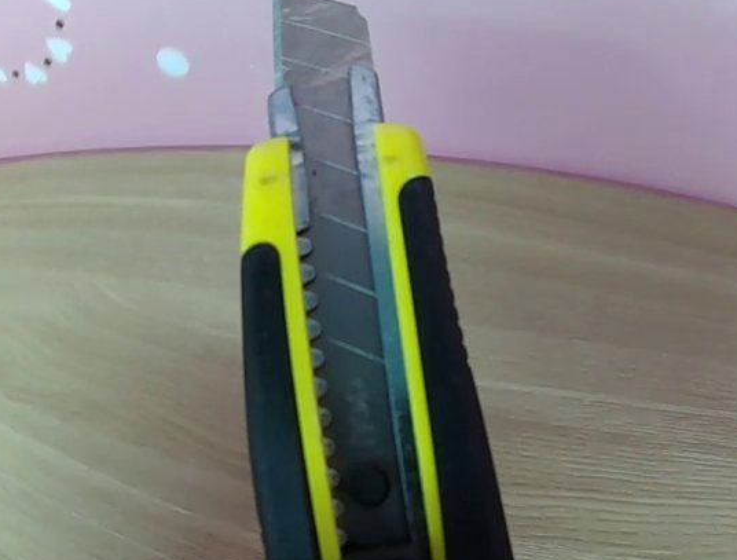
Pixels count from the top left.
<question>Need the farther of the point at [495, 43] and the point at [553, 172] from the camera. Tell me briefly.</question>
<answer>It's the point at [553, 172].</answer>
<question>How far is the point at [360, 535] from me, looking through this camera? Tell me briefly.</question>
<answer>It's roughly 0.069 metres from the lens.</answer>
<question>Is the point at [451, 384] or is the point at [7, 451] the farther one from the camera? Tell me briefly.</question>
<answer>The point at [7, 451], it's more distant.</answer>
